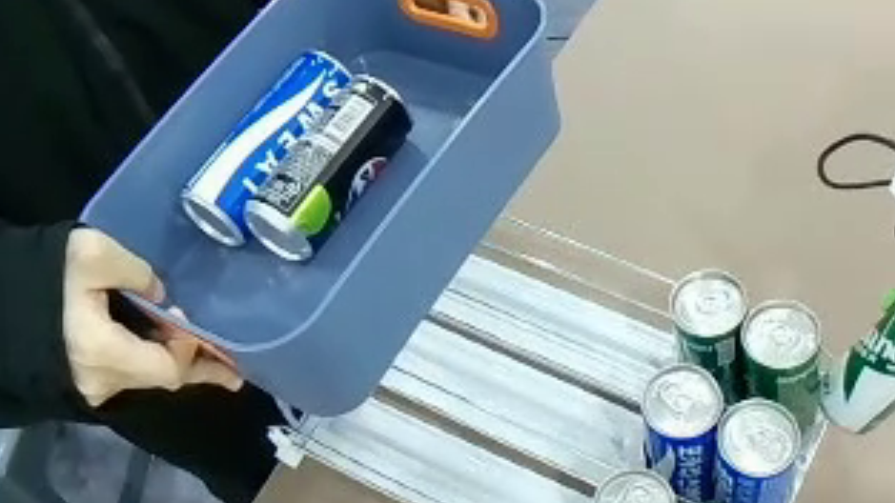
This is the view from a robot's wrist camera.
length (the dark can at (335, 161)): 12.4 cm.
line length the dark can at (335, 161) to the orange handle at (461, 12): 13.3 cm.
